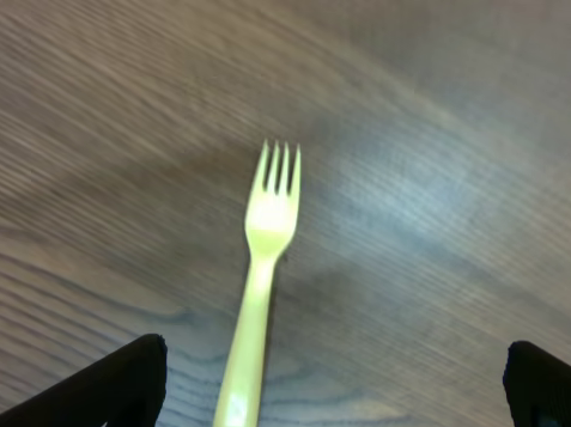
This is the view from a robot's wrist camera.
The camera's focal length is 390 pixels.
- side shift to align with the fork: 1.3 inches left
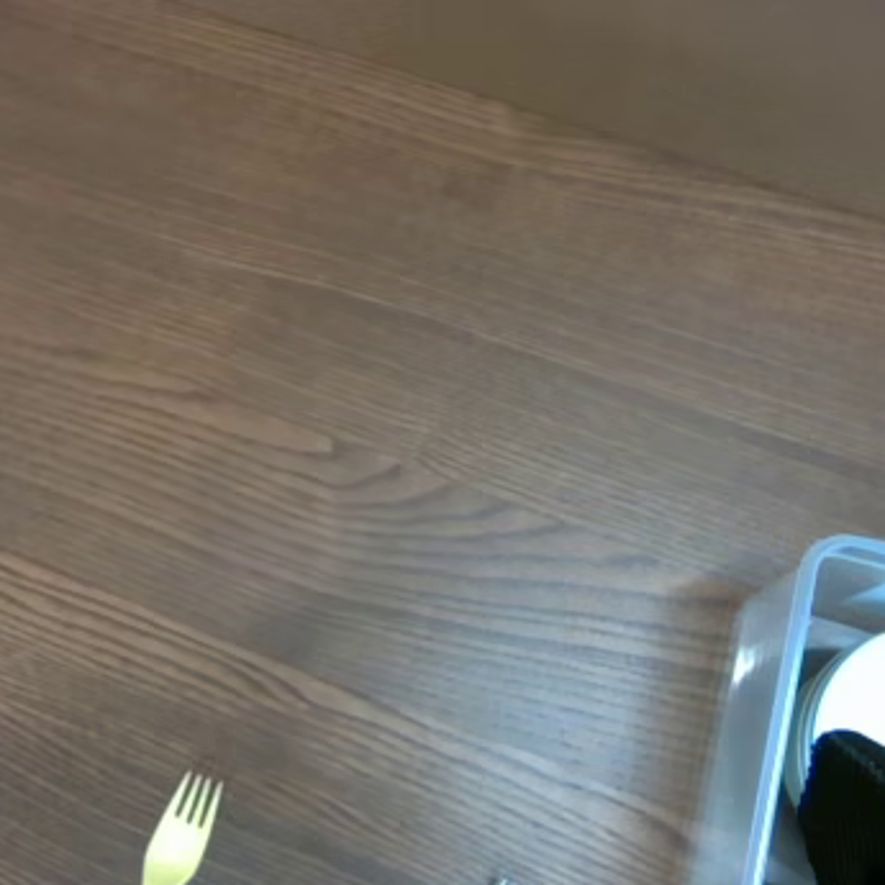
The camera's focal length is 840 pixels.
- side shift to align with the fork at pixel x=180, y=837: 4.2 inches left
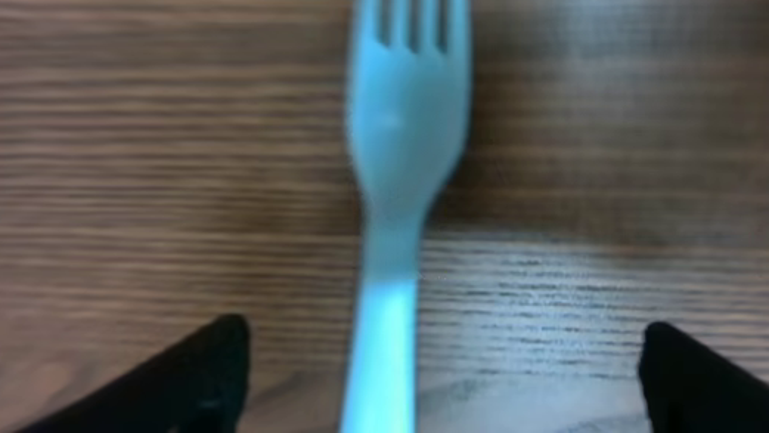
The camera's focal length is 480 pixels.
- side shift to align with the white utensil handle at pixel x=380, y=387: 0.7 inches left
